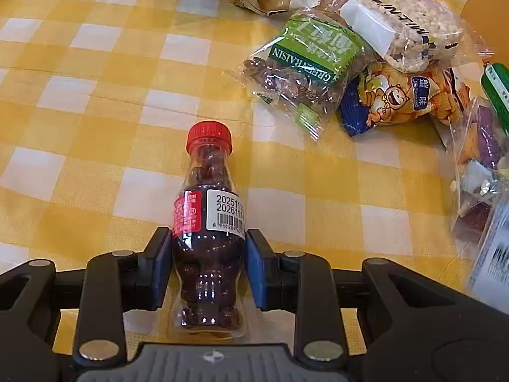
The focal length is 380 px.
The span of the small cola-shaped candy bottle at [209, 214] from edge to edge is 27 mm.
The depth at the small cola-shaped candy bottle at [209, 214] is 140 mm.
